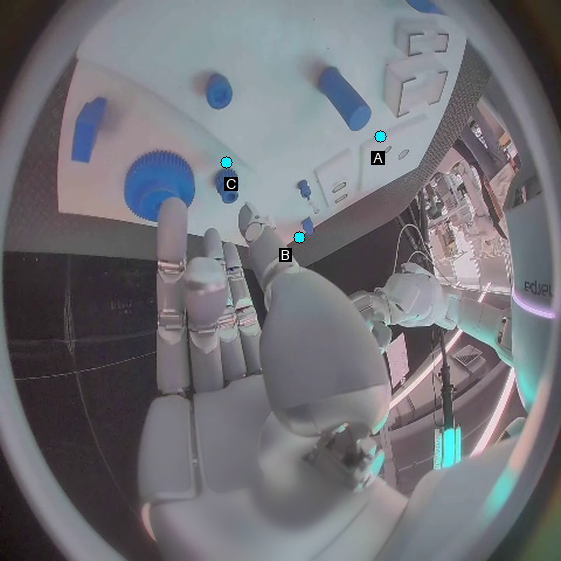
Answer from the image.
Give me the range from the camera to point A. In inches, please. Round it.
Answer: 6
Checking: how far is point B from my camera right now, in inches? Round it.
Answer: 15
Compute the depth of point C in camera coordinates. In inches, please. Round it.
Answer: 5
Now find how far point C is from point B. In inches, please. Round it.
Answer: 11
